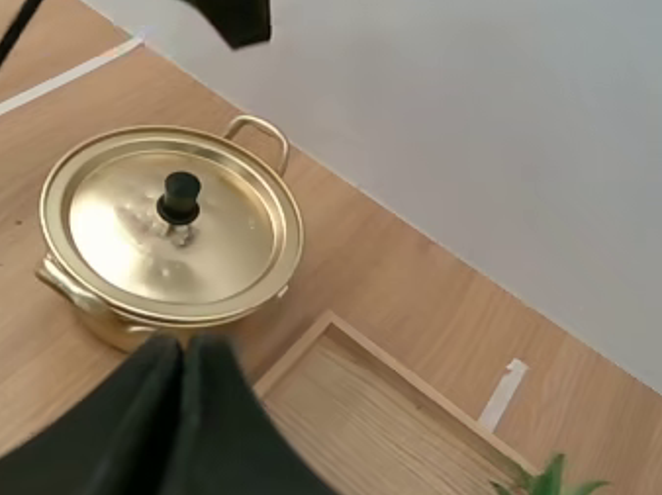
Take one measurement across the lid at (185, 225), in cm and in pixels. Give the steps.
True span ≈ 16.5 cm
Edges: (44, 225), (300, 225)
Span in pixels = 300 − 44 = 256 px
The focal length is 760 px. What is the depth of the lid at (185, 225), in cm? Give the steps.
Distance = focal length × true span / span in pixels = 760 × 16.5 / 256 = 49.0 cm
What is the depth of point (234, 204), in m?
0.517
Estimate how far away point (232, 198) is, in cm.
52.3
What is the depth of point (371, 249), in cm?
61.5
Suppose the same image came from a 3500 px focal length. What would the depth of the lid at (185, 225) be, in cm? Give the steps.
Distance = focal length × true span / span in pixels = 3500 × 16.5 / 256 = 225.6 cm
